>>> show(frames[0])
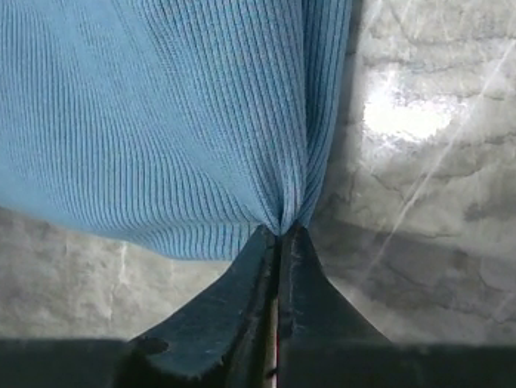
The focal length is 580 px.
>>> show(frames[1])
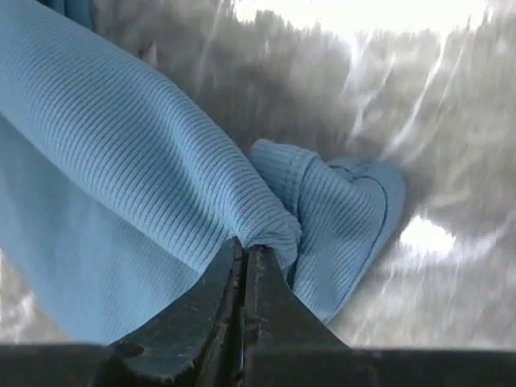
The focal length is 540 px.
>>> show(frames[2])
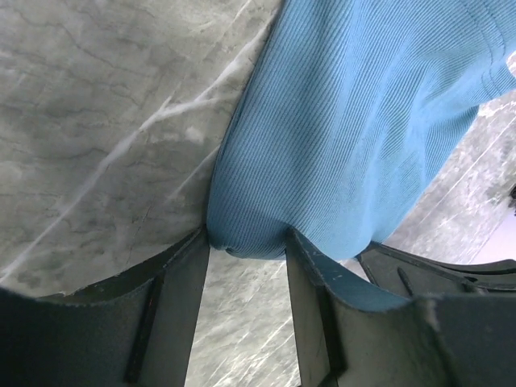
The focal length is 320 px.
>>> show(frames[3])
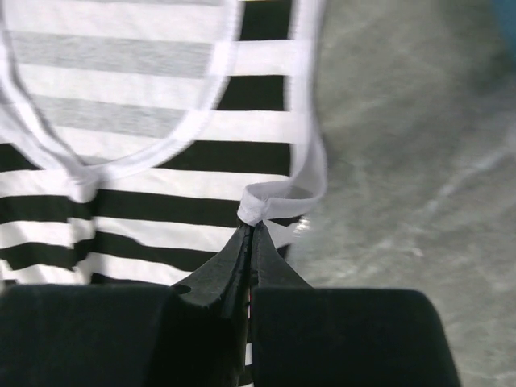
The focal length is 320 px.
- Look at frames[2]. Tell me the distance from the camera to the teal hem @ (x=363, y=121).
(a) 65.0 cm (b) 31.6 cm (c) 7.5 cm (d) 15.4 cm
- d
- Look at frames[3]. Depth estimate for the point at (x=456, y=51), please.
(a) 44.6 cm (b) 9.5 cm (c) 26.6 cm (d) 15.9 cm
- d
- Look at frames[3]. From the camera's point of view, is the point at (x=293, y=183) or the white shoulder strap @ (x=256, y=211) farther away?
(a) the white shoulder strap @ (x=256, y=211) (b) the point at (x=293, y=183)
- b
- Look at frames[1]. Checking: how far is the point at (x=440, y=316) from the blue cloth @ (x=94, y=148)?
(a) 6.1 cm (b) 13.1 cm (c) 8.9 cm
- b
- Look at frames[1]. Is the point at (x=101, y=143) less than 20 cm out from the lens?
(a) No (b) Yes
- b
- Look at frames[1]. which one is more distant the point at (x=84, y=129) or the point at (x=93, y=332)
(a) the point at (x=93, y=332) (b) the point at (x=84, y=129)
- a
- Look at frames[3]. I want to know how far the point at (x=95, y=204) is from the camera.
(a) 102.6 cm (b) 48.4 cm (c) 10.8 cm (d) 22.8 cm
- d
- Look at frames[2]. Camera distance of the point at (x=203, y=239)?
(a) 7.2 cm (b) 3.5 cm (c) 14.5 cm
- c
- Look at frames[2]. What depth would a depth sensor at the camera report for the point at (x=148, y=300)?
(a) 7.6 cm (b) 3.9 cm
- a
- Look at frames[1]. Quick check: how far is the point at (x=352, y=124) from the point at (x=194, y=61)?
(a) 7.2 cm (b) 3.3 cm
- a
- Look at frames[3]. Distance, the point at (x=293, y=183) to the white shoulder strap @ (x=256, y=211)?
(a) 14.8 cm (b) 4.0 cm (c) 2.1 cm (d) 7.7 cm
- b
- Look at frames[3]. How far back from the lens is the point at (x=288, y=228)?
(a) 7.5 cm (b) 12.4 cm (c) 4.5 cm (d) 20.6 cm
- d
